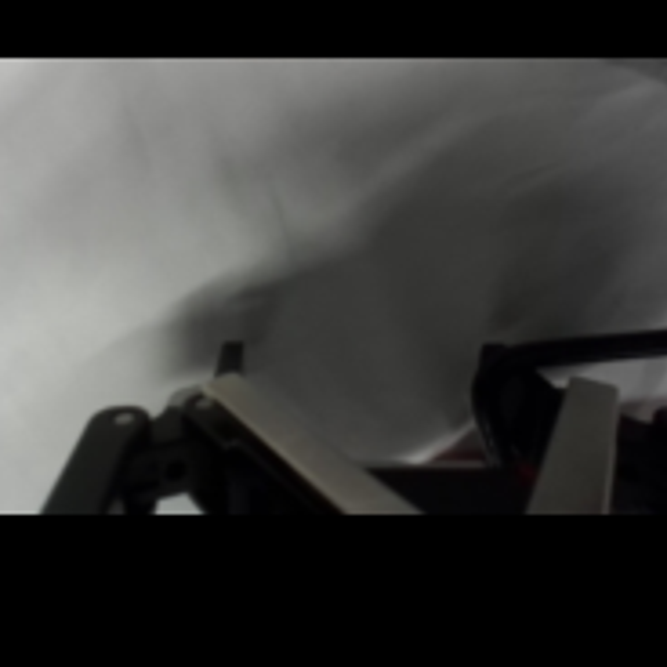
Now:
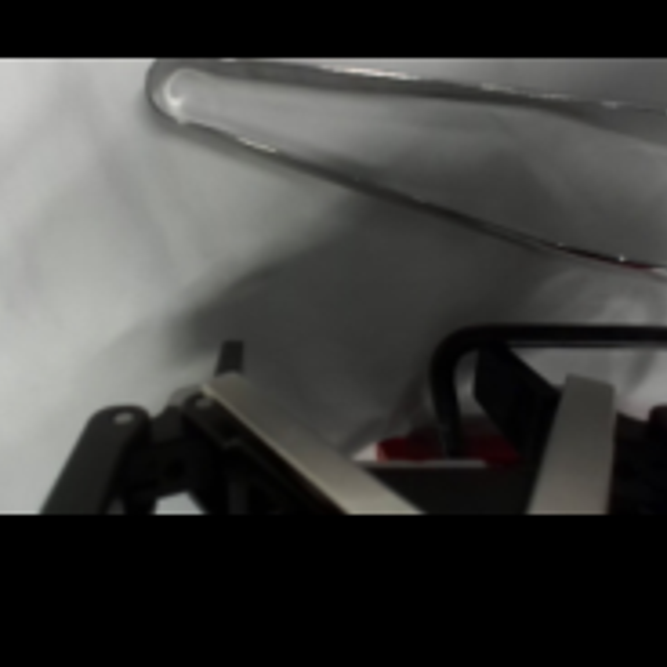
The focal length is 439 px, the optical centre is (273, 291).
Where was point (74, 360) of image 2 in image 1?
[10, 167]
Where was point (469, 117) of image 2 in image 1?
out of view
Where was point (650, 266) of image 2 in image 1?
out of view
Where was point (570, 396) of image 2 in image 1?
on the gripper
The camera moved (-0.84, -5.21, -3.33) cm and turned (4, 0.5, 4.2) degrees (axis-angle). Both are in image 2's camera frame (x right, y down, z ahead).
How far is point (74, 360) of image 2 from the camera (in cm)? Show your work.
Same point in image 1: (10, 167)
Lens distortion: small
With the camera's turn undone = (10, 167) rotated by (-4, -0.5, -4.2) degrees = (2, 218)
Shift in y = 218 - 360 = -142 px
Pixels from centre = 218 - 291 = -73 px
Depth = (focal length * move down - pixels from centre * move ahead) / shift = (439 * (-5.21) - (-73) * (-3.33)) / (-142) = (-2287.19 - 243.09) / (-142) = -2530.28 / (-142) = 17.8 cm
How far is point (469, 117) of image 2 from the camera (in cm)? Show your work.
Same point in image 1: out of view, so can't triangulate
Depth by eye ≈ 15.8 cm
